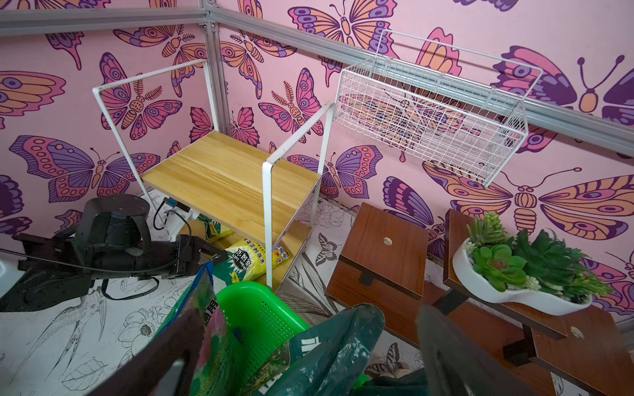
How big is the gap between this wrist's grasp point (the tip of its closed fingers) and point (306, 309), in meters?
0.438

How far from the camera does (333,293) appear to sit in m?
0.510

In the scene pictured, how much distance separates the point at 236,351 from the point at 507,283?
44.2 centimetres

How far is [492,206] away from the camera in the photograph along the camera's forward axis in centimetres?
51.3

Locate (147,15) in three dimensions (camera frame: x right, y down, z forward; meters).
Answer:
(-0.383, -0.390, 0.520)

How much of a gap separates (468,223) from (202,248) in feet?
1.592

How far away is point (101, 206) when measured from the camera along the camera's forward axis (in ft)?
0.961

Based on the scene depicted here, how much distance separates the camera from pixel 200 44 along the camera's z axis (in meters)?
0.672

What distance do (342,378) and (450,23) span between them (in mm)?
522

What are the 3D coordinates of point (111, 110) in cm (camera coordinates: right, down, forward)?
(-50.4, -19.7, 56.1)

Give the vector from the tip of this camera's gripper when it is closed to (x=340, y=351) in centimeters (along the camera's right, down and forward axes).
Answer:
(2.4, 7.3, 9.2)

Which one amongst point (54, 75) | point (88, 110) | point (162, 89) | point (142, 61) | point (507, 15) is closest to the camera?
point (507, 15)

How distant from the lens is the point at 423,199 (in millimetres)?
592

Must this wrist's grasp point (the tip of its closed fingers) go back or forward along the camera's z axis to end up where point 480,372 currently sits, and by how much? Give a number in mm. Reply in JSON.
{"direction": "back", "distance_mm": 30}

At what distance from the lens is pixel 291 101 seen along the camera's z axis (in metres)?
0.654

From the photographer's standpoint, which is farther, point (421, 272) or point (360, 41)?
point (360, 41)

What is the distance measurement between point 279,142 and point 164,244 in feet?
1.571

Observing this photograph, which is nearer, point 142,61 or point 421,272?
point 421,272

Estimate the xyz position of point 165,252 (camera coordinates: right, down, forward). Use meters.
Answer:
(-0.244, 0.091, 0.373)

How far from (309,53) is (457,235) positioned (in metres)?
0.499

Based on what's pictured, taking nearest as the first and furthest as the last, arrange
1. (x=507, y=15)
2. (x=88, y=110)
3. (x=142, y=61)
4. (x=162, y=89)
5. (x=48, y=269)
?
(x=48, y=269) → (x=507, y=15) → (x=88, y=110) → (x=142, y=61) → (x=162, y=89)

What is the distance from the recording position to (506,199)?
49.2 centimetres

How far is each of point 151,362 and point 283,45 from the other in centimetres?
65.9

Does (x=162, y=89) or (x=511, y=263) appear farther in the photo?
(x=162, y=89)

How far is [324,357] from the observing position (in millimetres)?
184

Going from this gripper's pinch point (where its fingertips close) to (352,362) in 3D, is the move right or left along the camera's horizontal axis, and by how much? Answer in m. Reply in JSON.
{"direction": "right", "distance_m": 0.033}

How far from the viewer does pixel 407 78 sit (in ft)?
1.441
